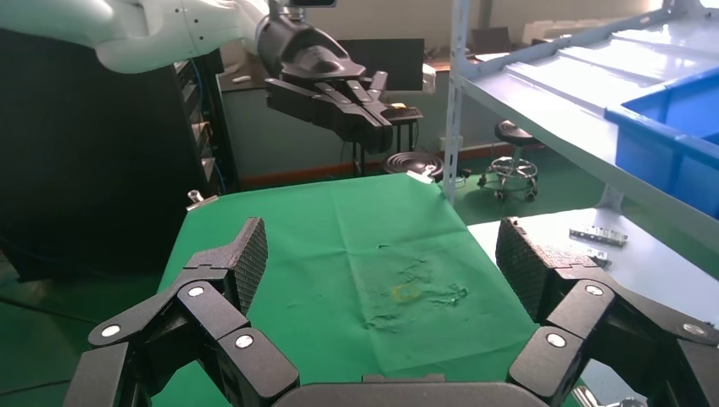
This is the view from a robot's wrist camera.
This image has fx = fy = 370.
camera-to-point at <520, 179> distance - 7.7 feet
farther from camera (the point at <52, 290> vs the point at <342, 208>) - The point at <52, 290>
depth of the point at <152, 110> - 4.9 feet
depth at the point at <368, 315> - 1.9 feet
